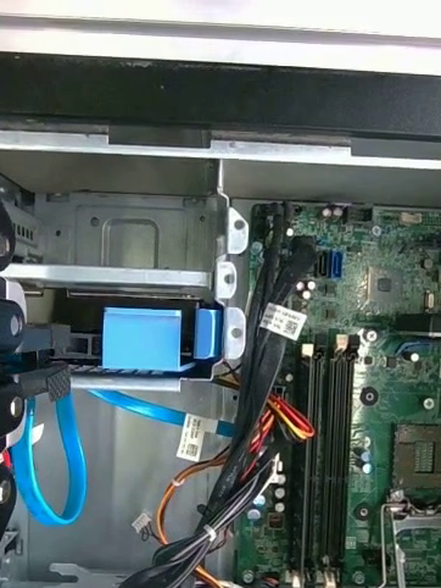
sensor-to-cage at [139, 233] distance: 32.2 centimeters
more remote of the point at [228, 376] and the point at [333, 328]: the point at [333, 328]
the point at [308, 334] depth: 30.6 centimeters
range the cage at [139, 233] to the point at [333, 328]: 14.0 centimeters
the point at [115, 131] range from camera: 15.5 centimeters
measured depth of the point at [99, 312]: 16.9 centimeters
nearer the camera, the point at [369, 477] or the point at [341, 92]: the point at [341, 92]
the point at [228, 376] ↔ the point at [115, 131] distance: 14.3 centimeters
